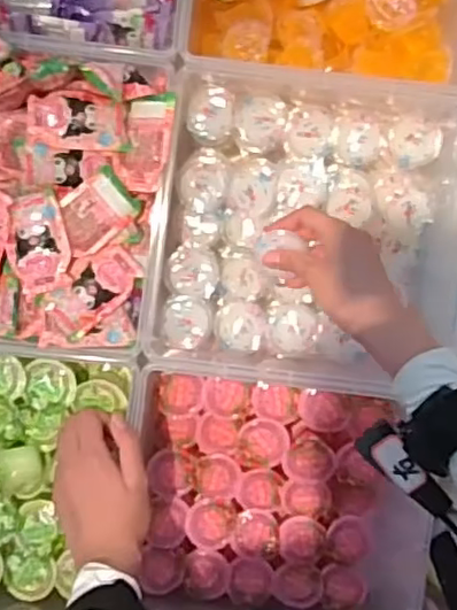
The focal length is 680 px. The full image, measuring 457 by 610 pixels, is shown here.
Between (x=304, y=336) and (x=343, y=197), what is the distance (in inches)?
5.01

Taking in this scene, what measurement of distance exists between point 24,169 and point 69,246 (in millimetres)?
71

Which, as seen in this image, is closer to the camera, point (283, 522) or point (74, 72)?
point (74, 72)

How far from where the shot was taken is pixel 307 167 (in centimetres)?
58.3

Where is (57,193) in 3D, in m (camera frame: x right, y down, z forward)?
(-0.139, -0.092, 0.542)

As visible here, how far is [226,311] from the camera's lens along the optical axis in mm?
603

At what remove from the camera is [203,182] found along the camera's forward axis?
58.9cm

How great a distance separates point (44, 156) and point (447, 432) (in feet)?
1.199

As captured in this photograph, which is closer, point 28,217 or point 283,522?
point 28,217

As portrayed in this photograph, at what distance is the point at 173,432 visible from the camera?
67.2 cm

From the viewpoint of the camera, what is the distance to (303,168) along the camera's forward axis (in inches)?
22.98

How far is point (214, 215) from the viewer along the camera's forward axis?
24.18 inches

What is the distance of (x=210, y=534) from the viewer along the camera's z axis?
2.231 feet

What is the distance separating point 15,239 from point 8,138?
0.264ft

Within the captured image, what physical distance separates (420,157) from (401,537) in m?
0.366

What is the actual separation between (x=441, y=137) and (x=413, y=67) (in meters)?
0.075

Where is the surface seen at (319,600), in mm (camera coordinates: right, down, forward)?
(87, 279, 690)

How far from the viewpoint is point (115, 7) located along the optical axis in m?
0.546

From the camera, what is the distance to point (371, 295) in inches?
20.05

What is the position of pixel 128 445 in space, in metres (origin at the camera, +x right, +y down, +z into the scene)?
(-0.081, 0.109, 0.558)
